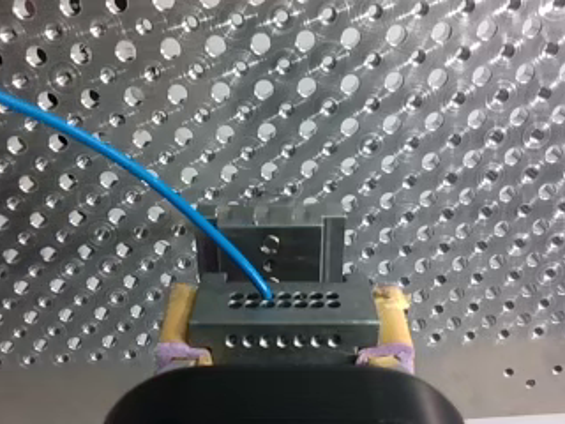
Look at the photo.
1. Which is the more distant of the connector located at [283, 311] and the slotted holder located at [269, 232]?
The slotted holder.
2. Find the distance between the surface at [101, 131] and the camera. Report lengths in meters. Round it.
0.25 m.
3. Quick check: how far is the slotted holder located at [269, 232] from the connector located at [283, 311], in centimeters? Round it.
3 cm.
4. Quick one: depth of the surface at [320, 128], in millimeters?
256 mm.
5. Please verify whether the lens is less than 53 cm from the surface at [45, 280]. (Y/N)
Y.
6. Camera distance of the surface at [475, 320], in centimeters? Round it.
31 cm.
